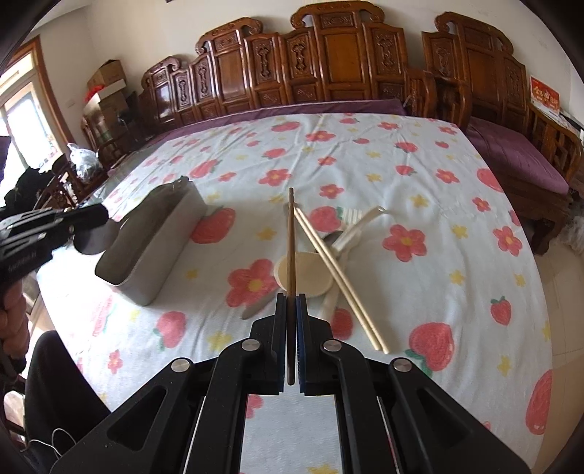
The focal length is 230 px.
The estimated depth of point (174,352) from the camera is 20.6 centimeters.
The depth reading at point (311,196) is 32.7 centimeters.
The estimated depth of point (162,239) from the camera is 26.9 centimeters.
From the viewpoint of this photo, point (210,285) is 25.7 centimeters away.
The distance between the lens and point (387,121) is 48.0 centimeters.
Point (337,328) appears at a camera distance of 19.6 centimeters.
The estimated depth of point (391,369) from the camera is 6.5 centimeters.
